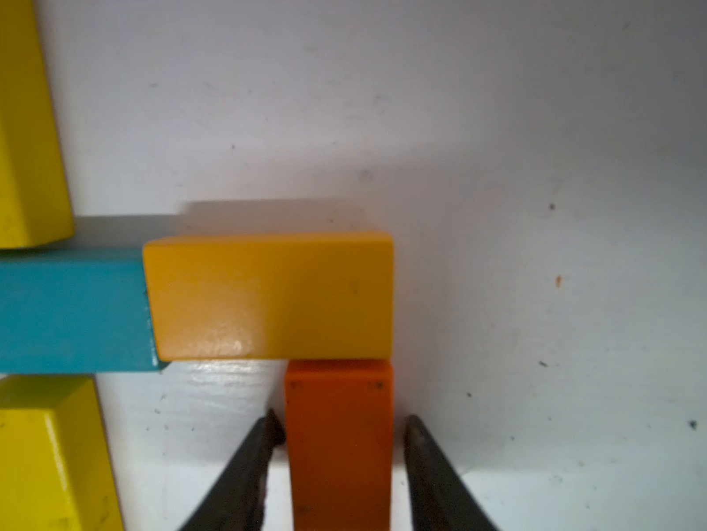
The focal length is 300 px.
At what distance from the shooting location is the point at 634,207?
0.282 feet

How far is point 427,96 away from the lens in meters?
0.076

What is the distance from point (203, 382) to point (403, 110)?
93 millimetres

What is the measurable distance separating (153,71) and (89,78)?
1.6cm

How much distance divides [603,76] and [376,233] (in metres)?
0.065

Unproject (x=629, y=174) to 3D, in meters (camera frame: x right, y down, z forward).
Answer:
(0.072, -0.022, 0.084)

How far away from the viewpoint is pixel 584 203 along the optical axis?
0.085m

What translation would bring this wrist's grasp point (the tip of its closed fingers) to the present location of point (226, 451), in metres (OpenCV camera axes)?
(-0.035, 0.007, 0.000)

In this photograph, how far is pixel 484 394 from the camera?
9.7 centimetres

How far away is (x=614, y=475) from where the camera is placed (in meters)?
0.106

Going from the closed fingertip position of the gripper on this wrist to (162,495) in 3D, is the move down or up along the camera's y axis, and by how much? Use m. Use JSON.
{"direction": "down", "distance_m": 0.024}

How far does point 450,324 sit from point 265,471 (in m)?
0.068

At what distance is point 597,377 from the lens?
9.8 centimetres

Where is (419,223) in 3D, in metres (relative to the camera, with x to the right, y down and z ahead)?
(0.018, -0.011, 0.083)

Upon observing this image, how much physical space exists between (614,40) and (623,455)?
114mm

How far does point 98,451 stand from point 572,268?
151 millimetres

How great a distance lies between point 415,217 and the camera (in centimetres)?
8.3

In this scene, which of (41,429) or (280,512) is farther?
(280,512)

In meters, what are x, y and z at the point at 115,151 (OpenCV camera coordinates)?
(-0.062, -0.027, 0.072)

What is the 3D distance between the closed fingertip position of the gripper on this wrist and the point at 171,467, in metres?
0.056

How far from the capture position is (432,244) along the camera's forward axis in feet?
0.279

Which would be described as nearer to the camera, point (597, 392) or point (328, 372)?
point (328, 372)

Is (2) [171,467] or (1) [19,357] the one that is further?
(2) [171,467]

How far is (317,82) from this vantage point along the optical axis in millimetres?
73

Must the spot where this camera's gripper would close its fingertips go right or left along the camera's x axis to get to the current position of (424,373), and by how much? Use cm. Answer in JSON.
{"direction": "right", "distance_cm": 2.9}
